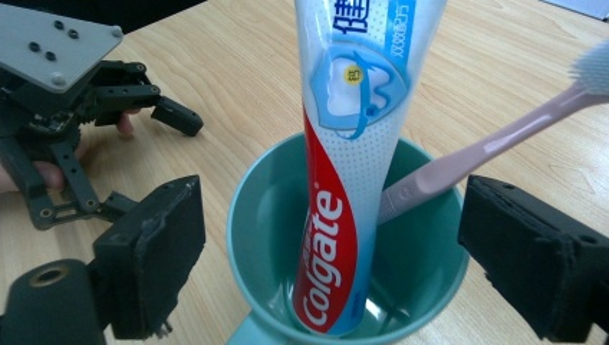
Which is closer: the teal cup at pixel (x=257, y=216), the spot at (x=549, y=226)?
spot at (x=549, y=226)
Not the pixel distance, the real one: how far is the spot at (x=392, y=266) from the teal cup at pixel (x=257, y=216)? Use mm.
79
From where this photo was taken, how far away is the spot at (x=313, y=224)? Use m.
0.117
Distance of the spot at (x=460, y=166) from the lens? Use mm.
112
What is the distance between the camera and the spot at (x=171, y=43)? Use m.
0.383
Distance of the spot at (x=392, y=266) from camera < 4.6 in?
No.
